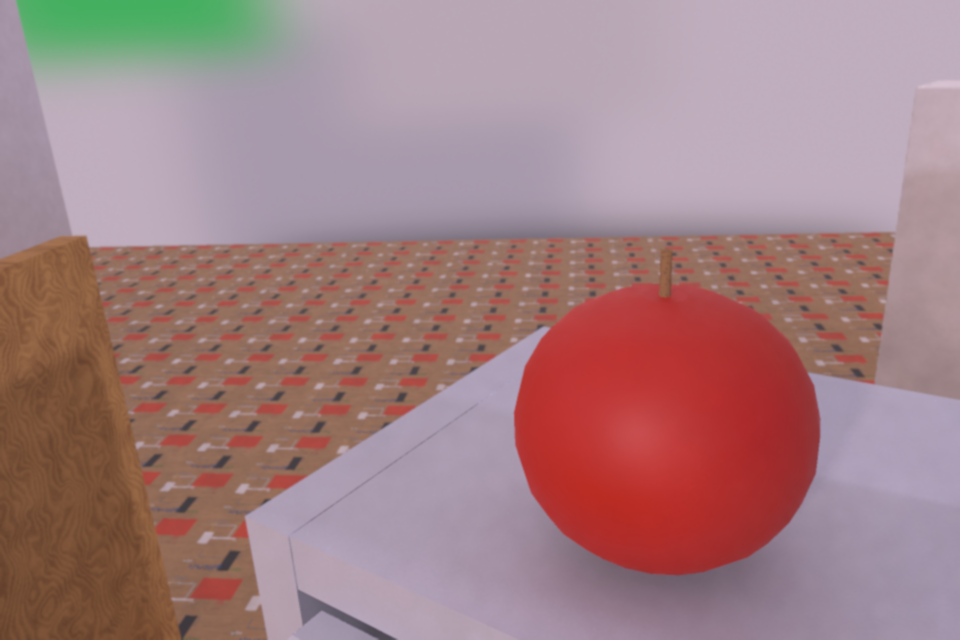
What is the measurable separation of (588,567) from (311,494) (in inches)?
3.16

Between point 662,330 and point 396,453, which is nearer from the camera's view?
point 662,330

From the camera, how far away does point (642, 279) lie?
383.0 cm

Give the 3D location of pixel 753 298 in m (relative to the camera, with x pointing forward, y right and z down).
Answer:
(3.477, 1.254, -0.099)

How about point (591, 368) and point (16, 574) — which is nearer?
point (591, 368)

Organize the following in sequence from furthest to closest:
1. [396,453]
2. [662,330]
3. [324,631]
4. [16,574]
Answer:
[16,574], [396,453], [324,631], [662,330]

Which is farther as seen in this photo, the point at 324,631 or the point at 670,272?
the point at 324,631

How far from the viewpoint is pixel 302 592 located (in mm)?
201

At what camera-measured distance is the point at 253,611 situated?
169.2 centimetres

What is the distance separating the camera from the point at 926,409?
240mm

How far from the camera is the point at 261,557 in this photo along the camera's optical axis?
0.671 ft

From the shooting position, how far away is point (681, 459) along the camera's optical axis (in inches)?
5.60

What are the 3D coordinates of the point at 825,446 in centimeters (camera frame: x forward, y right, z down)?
(22.2, 10.1, 3.7)

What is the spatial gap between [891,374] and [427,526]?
4.820ft

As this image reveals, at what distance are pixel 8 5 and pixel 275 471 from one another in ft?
10.980

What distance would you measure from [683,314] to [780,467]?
3.5cm

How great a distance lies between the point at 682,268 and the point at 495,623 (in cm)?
396.9

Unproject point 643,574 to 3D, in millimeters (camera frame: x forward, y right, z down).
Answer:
(173, 37, 58)

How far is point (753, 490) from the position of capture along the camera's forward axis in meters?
0.145

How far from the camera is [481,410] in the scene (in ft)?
0.836

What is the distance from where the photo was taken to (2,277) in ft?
1.494

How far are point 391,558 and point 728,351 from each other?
9.4 centimetres

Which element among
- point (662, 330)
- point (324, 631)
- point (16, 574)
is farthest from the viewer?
point (16, 574)
